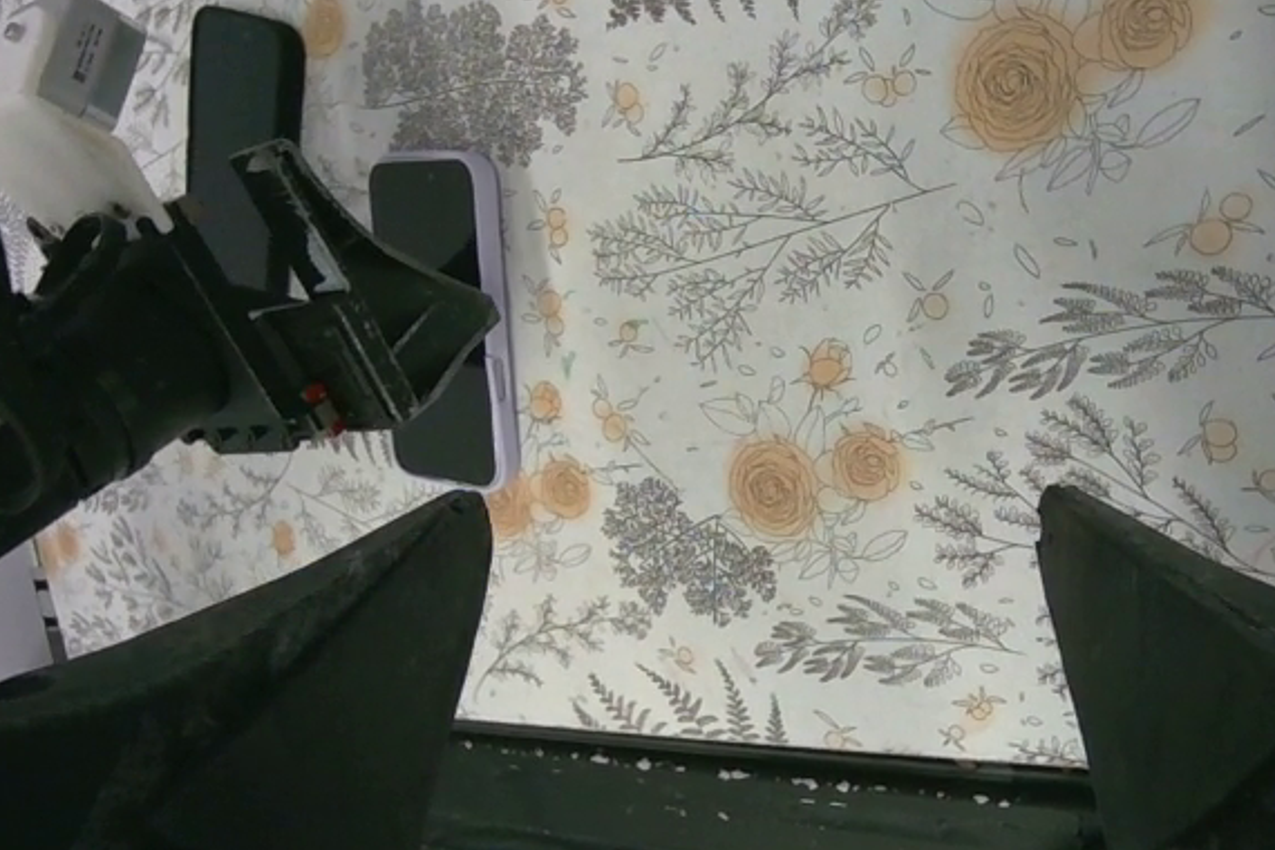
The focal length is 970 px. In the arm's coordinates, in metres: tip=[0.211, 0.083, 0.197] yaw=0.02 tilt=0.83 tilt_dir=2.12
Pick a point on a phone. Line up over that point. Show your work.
Phone: at (432, 189)
Going straight down, the gripper lands at: (1057, 352)
Offset right in the image ≈ -0.265 m
Offset up in the image ≈ 0.057 m
Image right, in the arm's axes = (cos(yaw), sin(yaw)) = (cos(0.02), sin(0.02)) = (1.000, 0.020)
Image up, in the arm's axes = (-sin(yaw), cos(yaw)) = (-0.020, 1.000)
Move = offset right × image right + offset up × image up = -0.265 × (1.000, 0.020) + 0.057 × (-0.020, 1.000) = (-0.266, 0.052) m
New position = tip + move = (0.211, 0.083) + (-0.266, 0.052) = (-0.055, 0.135) m
Distance to move = √((-0.266)² + 0.052²) = 0.271 m
Lined up before the move (within 0.02 m)? 0.271 ≥ 0.02, so no
